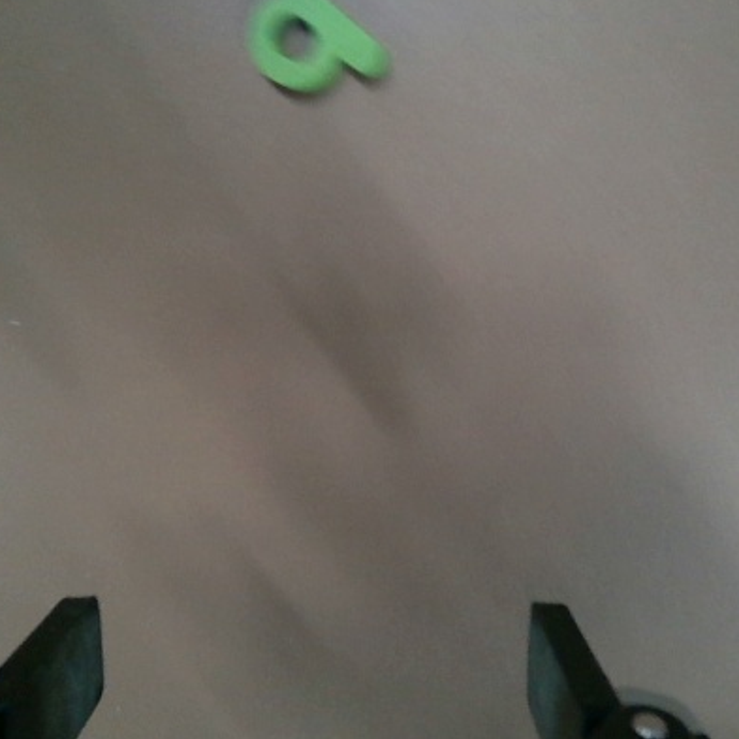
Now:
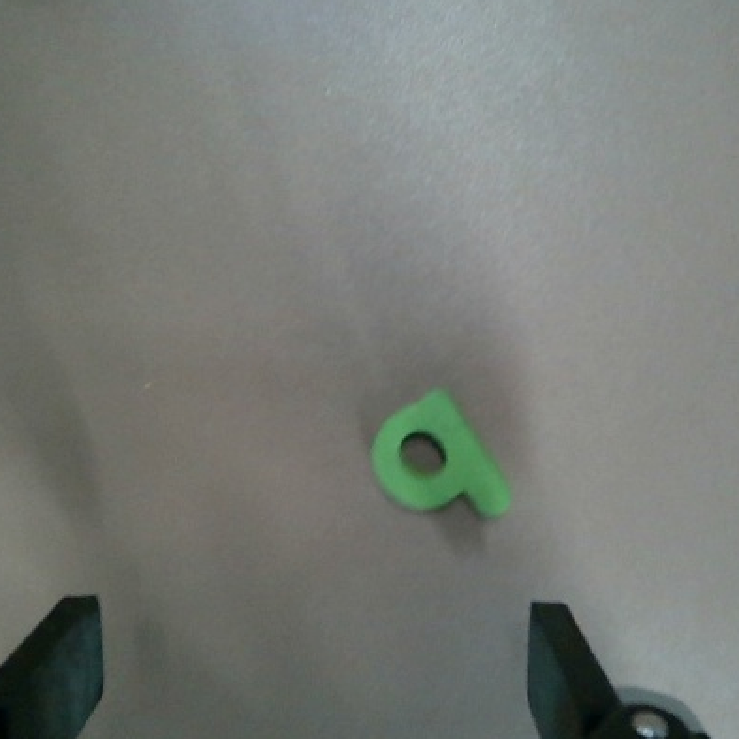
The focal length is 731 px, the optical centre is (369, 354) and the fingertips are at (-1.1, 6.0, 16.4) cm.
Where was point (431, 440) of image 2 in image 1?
[302, 23]
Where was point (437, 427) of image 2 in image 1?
[303, 10]
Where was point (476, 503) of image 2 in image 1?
[360, 69]
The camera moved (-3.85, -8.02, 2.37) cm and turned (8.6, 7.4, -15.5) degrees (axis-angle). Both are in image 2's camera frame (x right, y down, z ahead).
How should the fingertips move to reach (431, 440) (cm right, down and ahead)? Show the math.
In image 1: (302, 23)
Lens distortion: small
Without the rotation = (302, 23) rotated by (-8.6, -7.4, 15.5) degrees = (286, 126)
Shift in y = 126 - 440 = -314 px
Pixels from centre = 126 - 354 = -228 px
Depth = (focal length * move down - pixels from centre * move ahead) / shift = (731 * (-8.02) - (-228) * 2.37) / (-314) = (-5862.62 - (-540.36)) / (-314) = -5322.26 / (-314) = 16.9 cm
Right of the camera = (x - centre x) * depth / focal length = (431 - 369) * 16.9 / 731 = 1.4 cm
Down from the camera = (y - centre y) * depth / focal length = (440 - 354) * 16.9 / 731 = 2.0 cm
Offset = (right, down, depth) - fingertips = (1.4, 2.0, 16.9) - (-1.1, 6.0, 16.4) = (2.5, -4.0, 0.5) cm
Between the fingers? no
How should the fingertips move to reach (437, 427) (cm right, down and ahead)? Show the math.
In image 1: (303, 10)
Lens distortion: small
Without the rotation = (303, 10) rotated by (-8.6, -7.4, 15.5) degrees = (290, 115)
Shift in y = 115 - 427 = -312 px
Pixels from centre = 115 - 354 = -239 px
Depth = (focal length * move down - pixels from centre * move ahead) / shift = (731 * (-8.02) - (-239) * 2.37) / (-312) = (-5862.62 - (-566.43)) / (-312) = -5296.19 / (-312) = 17.0 cm
Right of the camera = (x - centre x) * depth / focal length = (437 - 369) * 17.0 / 731 = 1.6 cm
Down from the camera = (y - centre y) * depth / focal length = (427 - 354) * 17.0 / 731 = 1.7 cm
Offset = (right, down, depth) - fingertips = (1.6, 1.7, 17.0) - (-1.1, 6.0, 16.4) = (2.7, -4.3, 0.6) cm
Between the fingers? no
